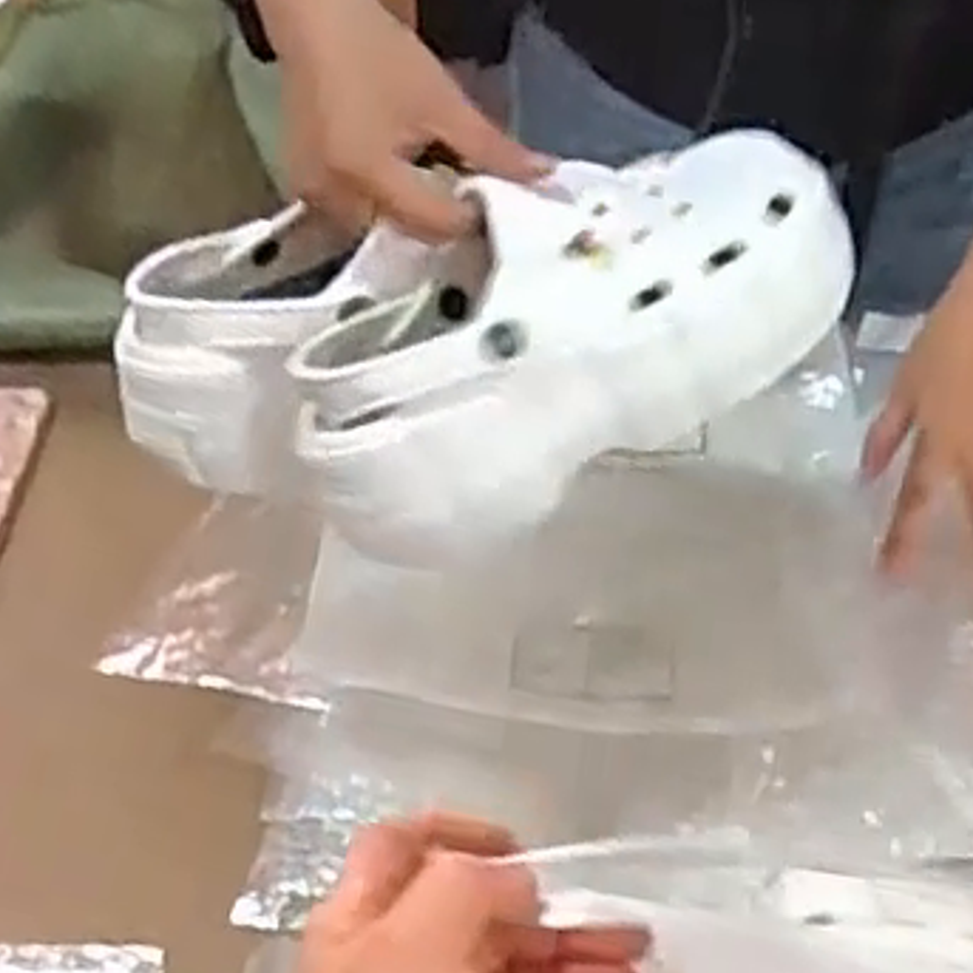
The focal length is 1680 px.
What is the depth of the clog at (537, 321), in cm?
70.0
